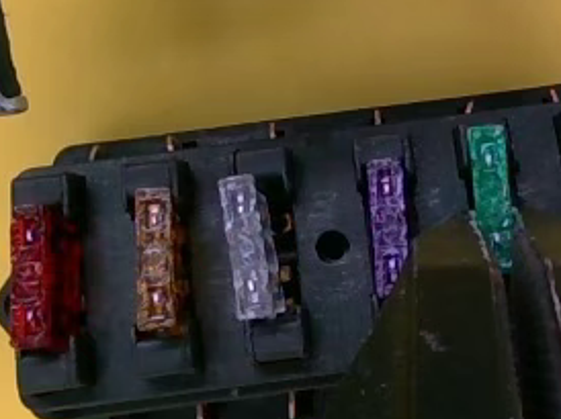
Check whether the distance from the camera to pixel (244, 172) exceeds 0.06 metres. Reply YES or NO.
YES

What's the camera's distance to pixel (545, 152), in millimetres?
about 110 millimetres

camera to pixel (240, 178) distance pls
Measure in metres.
about 0.109 metres

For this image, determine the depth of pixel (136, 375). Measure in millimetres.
about 115 millimetres

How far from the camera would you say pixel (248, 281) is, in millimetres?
about 107 millimetres

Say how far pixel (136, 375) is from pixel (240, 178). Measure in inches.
about 1.2 inches

